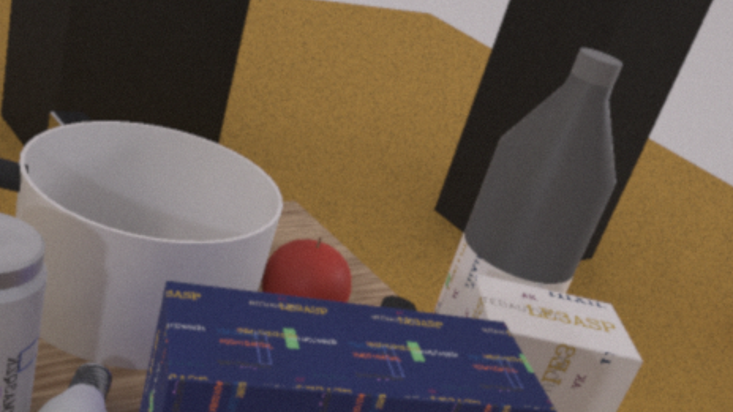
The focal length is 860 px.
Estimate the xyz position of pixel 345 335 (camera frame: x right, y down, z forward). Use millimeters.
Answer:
(-9, 54, 356)

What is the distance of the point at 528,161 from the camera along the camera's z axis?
23.16 inches

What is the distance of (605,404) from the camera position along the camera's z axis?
1.767ft

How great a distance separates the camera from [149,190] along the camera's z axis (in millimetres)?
791

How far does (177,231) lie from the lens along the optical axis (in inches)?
31.82

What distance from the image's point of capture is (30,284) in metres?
0.487

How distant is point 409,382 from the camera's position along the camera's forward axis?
33.9cm

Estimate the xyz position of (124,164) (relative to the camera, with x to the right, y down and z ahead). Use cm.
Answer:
(-21.4, -3.6, 77.2)

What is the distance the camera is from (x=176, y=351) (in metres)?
0.316

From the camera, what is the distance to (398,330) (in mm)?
371

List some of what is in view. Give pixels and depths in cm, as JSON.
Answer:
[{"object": "pot", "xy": [100, 187], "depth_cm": 77.1}]
